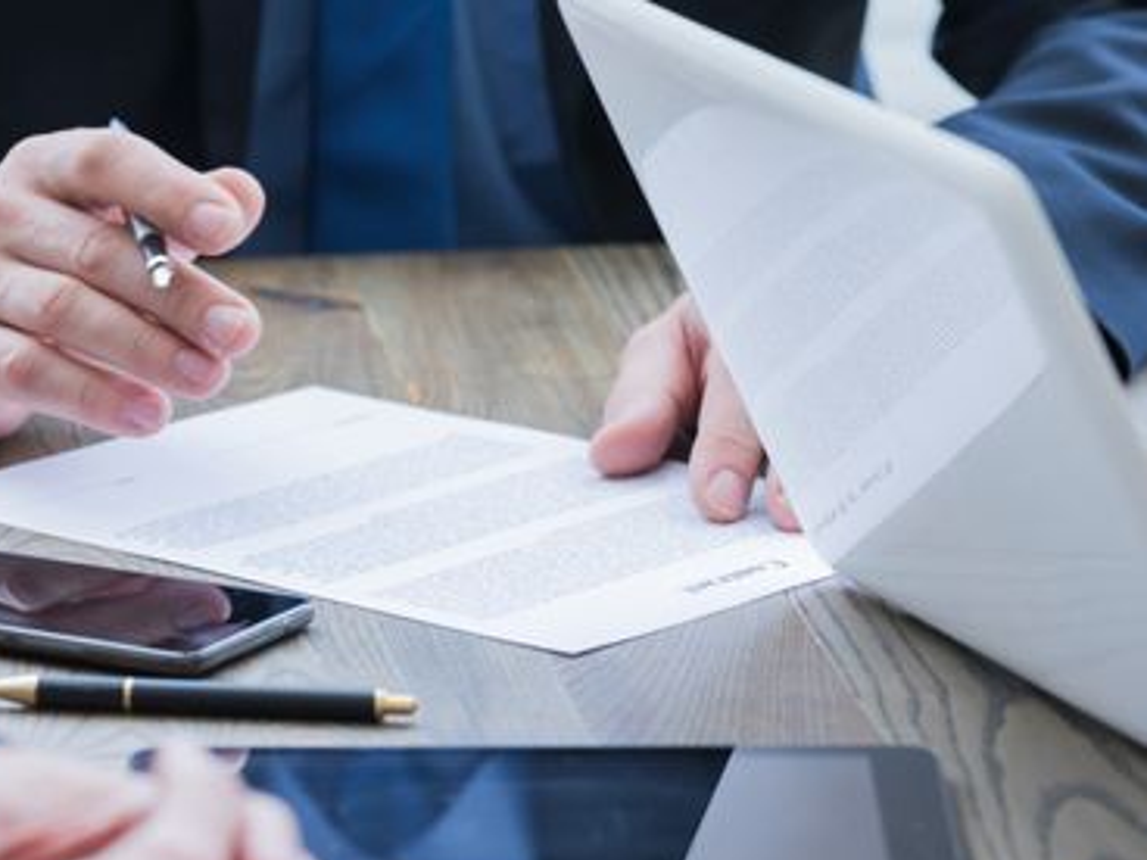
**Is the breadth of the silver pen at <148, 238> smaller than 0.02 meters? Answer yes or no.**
yes

